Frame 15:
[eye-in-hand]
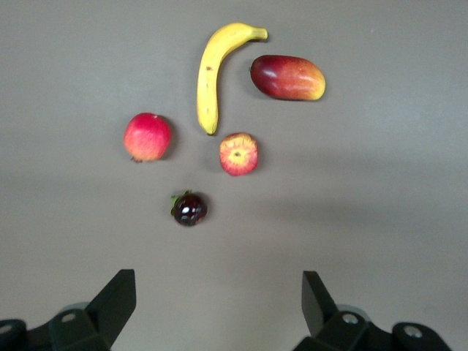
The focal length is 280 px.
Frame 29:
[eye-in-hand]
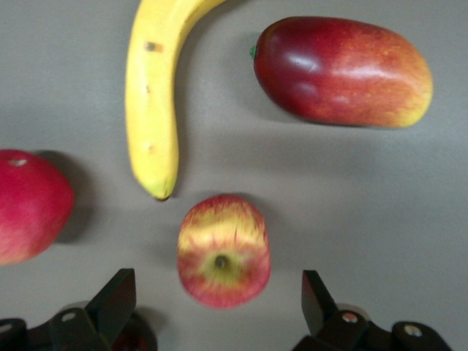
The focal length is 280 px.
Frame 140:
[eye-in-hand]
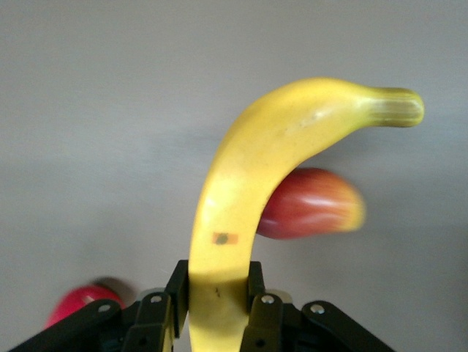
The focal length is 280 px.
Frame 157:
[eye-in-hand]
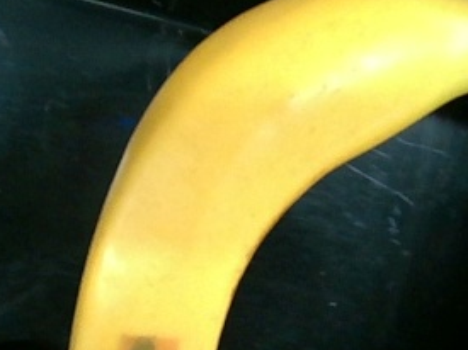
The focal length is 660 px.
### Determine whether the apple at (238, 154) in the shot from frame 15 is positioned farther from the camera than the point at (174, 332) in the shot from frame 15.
no

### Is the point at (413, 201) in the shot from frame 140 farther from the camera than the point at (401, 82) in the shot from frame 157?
yes

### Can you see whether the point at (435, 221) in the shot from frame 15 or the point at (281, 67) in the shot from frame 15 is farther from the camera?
the point at (435, 221) in the shot from frame 15

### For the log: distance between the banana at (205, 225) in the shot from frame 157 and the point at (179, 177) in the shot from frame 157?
around 1.1 centimeters

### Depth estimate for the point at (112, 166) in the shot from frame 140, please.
around 30.9 centimeters

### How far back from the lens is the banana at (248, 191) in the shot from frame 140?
around 12.7 centimeters

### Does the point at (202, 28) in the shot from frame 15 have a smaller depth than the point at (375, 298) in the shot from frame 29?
no

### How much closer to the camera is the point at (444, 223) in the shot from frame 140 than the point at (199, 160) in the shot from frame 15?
23.1 centimeters

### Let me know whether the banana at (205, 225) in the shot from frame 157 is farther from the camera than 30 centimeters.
no

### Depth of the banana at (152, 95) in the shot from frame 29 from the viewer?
around 18.7 centimeters

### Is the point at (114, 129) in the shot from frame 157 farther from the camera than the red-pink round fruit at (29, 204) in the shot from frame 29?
yes

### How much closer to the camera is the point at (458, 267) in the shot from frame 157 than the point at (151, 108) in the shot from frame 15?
22.2 centimeters

